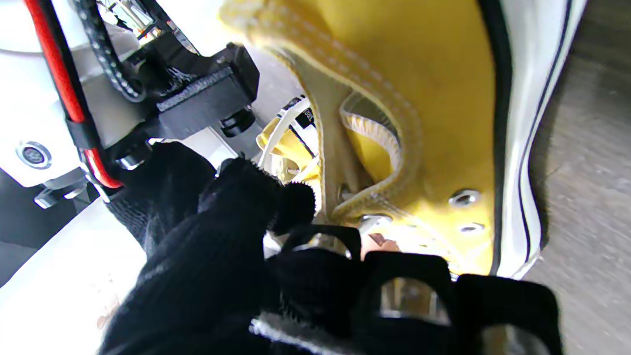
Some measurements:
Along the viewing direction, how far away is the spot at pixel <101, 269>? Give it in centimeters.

The camera is 78.3 cm from the spot at pixel <101, 269>.

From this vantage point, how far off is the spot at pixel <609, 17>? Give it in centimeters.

Somewhere near 6.9 cm.

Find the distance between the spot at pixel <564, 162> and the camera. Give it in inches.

The spot at pixel <564, 162> sits about 4.4 in away.

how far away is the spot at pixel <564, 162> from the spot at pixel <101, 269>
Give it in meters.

It's about 0.941 m.

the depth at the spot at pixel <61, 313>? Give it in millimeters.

Depth: 752 mm.

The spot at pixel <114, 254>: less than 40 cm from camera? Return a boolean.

false

